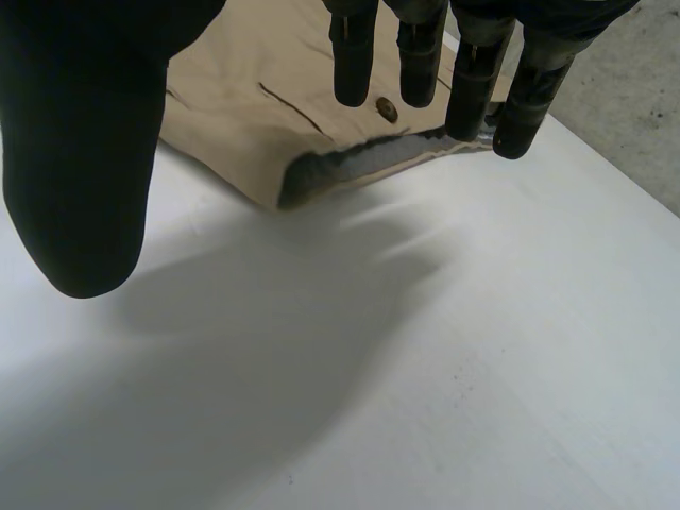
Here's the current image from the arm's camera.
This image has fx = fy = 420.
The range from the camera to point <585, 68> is 22.7 inches.
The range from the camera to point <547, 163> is 19.4 inches.
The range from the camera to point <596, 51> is 22.1 inches.
